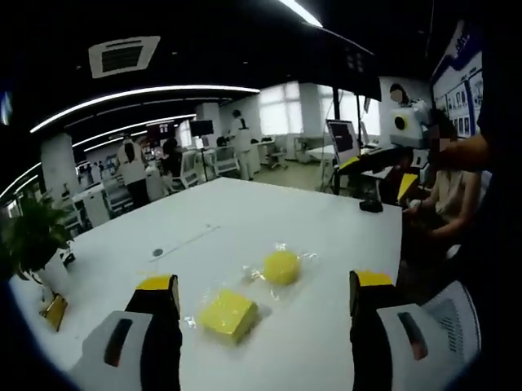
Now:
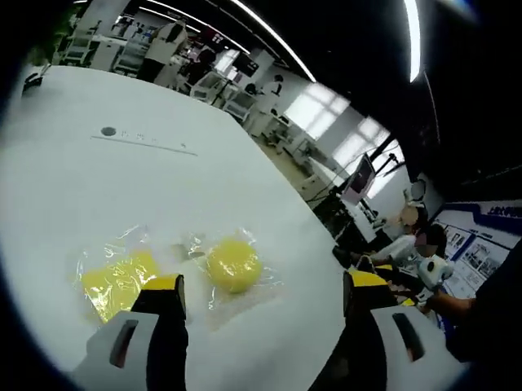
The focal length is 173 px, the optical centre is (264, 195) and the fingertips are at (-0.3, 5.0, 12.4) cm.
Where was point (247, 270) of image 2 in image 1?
[290, 265]
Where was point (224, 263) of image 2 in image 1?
[271, 268]
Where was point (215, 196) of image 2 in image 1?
[249, 238]
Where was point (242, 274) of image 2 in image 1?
[287, 268]
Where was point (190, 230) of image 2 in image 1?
[244, 265]
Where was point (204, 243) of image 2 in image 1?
[258, 268]
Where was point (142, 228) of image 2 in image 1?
[217, 280]
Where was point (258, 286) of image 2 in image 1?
[305, 269]
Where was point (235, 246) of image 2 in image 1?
[274, 256]
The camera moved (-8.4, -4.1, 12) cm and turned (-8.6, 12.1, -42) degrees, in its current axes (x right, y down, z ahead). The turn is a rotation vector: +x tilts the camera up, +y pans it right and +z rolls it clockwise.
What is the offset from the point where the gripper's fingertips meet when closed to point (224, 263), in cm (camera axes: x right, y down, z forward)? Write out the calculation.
Match in image 1: (271, 268)
Lens distortion: small
With the camera's turn undone = (271, 268) rotated by (8.6, -12.1, 42) degrees = (196, 217)
Parallax in y = 217 − 263 = -46 px
Pixels from centre = 217 − 195 = 22 px
Depth = (focal length × move down − pixels from centre × move ahead) ÷ parallax = (173 × (-4.1) − 22 × 12) ÷ (-46) = (-709.3 − 264) ÷ (-46) = -973.3 ÷ (-46) = 21.2 cm
Right of the camera ≈ -5.2 cm
Down from the camera ≈ 9.0 cm
From the fingertips = (right, down, depth) − fingertips = (-5.2, 9.0, 21.2) − (-0.3, 5.0, 12.4) = (-4.9, 4.0, 8.8) cm
Between the fingers? no
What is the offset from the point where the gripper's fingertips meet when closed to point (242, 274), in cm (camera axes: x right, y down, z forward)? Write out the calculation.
Match in image 1: (287, 268)
Lens distortion: small
With the camera's turn undone = (287, 268) rotated by (8.6, -12.1, 42) degrees = (209, 226)
Parallax in y = 226 − 274 = -48 px
Pixels from centre = 226 − 195 = 31 px
Depth = (focal length × move down − pixels from centre × move ahead) ÷ parallax = (173 × (-4.1) − 31 × 12) ÷ (-48) = (-709.3 − 372) ÷ (-48) = -1081.3 ÷ (-48) = 22.5 cm
Right of the camera ≈ -3.1 cm
Down from the camera ≈ 11.1 cm
From the fingertips = (right, down, depth) − fingertips = (-3.1, 11.1, 22.5) − (-0.3, 5.0, 12.4) = (-2.8, 6.1, 10.1) cm
Between the fingers? no
